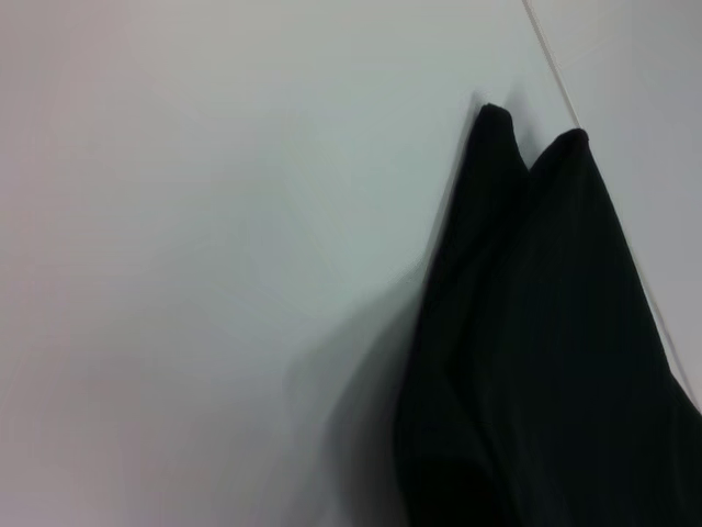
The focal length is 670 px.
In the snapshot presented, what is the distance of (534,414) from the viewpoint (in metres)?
0.23

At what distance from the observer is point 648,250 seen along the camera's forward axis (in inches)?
15.92

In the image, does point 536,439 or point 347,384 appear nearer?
point 347,384

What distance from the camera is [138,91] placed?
139mm

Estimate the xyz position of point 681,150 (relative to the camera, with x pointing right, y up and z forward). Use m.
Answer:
(0.245, 0.084, 0.489)

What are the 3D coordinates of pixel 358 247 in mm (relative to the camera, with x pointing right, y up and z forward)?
(4, 5, 190)

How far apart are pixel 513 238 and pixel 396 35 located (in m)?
0.08

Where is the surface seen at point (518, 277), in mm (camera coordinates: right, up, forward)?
(59, -4, 225)

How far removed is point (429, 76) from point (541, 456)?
0.448 ft

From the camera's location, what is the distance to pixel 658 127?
0.45 m

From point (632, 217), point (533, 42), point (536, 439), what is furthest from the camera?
point (632, 217)

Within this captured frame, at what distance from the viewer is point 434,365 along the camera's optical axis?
0.20 metres

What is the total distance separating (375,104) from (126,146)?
0.293ft

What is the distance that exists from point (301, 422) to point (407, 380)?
40 millimetres

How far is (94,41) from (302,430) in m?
0.10

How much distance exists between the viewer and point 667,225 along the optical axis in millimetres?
441

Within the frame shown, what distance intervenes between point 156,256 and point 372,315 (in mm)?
73

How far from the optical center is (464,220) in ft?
0.74

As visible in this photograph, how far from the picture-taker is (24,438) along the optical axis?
11.5 cm

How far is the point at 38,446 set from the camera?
0.384ft

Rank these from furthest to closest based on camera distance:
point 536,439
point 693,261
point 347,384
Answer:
point 693,261
point 536,439
point 347,384

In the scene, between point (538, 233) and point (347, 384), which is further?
point (538, 233)

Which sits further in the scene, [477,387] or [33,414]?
[477,387]
